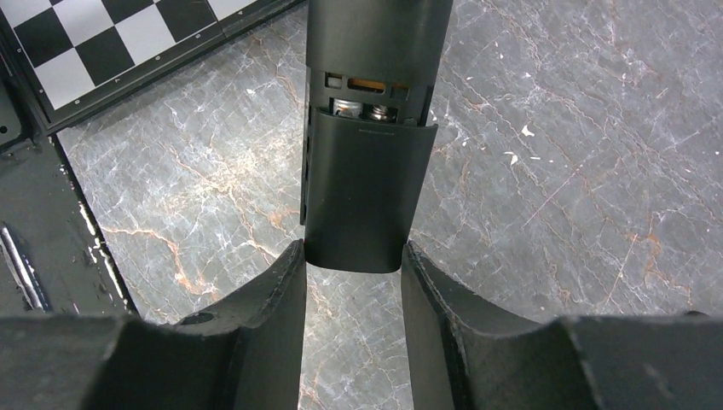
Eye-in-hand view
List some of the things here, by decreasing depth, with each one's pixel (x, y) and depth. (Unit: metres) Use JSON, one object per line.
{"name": "black and white checkerboard", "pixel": [76, 54], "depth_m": 0.281}
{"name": "black plastic case", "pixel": [362, 178], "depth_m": 0.117}

